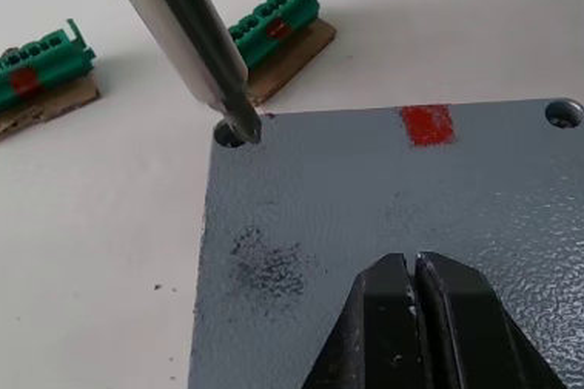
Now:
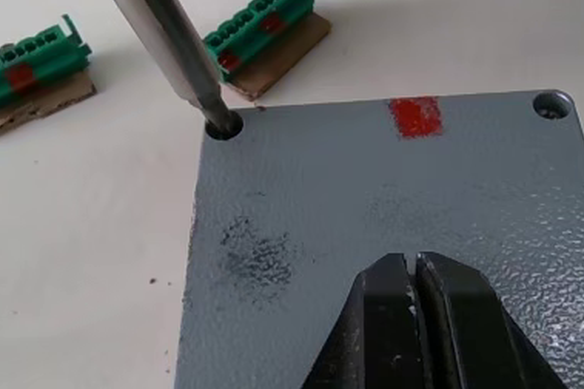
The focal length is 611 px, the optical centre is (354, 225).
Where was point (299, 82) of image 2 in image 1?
[304, 89]
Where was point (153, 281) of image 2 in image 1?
[157, 287]
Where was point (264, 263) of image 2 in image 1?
[276, 273]
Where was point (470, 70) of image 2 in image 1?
[477, 78]
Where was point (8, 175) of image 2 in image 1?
[11, 180]
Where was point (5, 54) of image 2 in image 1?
[9, 58]
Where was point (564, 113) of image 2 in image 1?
[576, 122]
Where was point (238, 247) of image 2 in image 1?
[249, 257]
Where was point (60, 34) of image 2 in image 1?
[65, 38]
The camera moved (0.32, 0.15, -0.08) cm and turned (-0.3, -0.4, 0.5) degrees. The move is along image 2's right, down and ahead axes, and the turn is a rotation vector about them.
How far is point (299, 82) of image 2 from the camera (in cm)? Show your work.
Same point in image 1: (304, 89)
Lens distortion: small
With the camera's turn undone = (304, 89) rotated by (0.3, 0.4, -0.5) degrees = (307, 86)
Parallax in x = 307 − 299 = 8 px, too small to triangulate
Depth ≈ 20.8 cm
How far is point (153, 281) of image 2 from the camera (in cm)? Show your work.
Same point in image 1: (157, 287)
Lens distortion: small
With the camera's turn undone = (157, 287) rotated by (0.3, 0.4, -0.5) degrees = (162, 285)
Parallax in x = 162 − 153 = 9 px, too small to triangulate
Depth ≈ 17.0 cm
